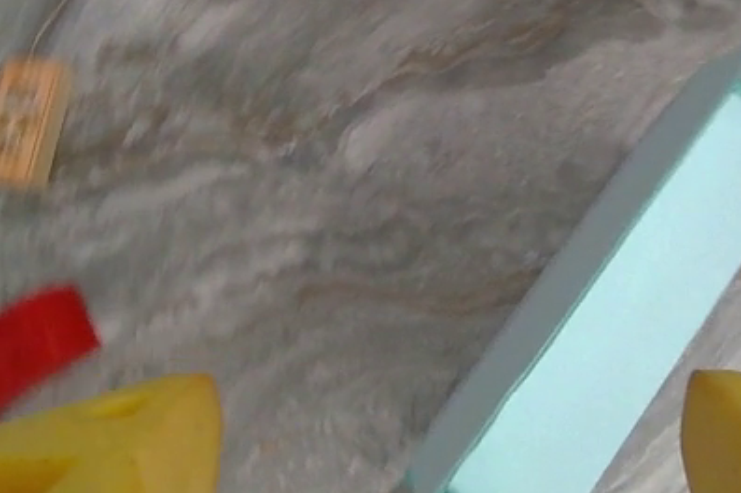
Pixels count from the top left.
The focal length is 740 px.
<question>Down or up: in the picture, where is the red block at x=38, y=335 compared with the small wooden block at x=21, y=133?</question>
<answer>down</answer>
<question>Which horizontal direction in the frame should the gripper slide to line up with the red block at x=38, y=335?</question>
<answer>left</answer>
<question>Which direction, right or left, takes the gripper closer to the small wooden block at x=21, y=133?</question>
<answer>left</answer>
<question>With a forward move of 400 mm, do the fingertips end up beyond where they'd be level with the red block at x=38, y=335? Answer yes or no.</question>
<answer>yes</answer>
